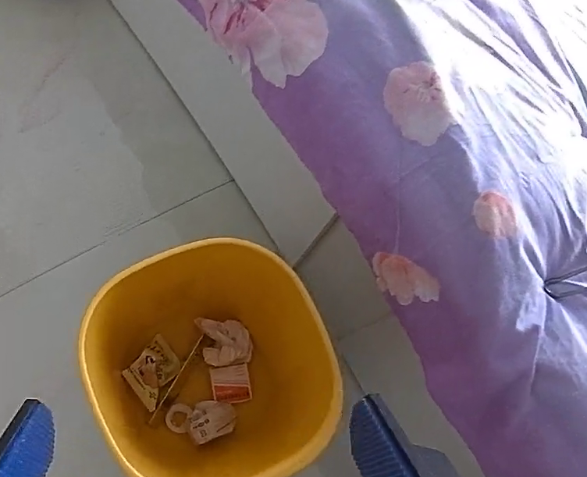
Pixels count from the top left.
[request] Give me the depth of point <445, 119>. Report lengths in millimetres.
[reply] 401 millimetres.
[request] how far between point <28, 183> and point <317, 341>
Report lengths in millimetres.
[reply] 647 millimetres.
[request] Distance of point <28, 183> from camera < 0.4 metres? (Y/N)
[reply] N.
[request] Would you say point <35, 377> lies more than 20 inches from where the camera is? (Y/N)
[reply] Y.
